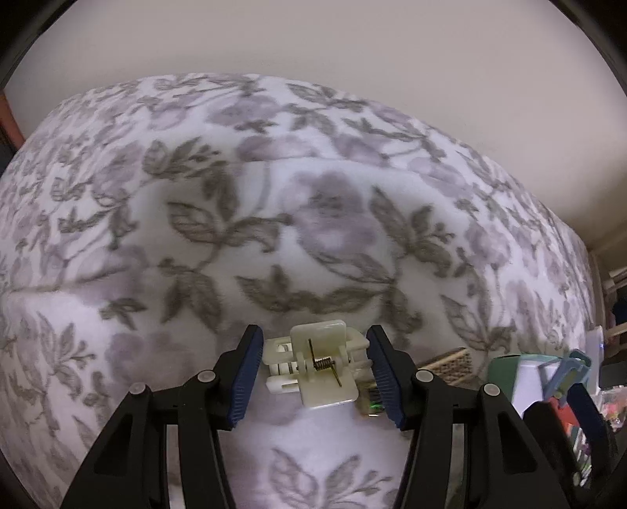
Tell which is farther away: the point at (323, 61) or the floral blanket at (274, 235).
point at (323, 61)

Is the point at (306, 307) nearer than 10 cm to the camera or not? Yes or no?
no

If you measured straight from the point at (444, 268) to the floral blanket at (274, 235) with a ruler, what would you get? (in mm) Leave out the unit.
127

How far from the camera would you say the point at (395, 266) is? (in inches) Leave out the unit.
6.3

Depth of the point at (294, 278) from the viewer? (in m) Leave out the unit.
0.146

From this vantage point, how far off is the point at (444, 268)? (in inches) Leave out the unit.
6.5

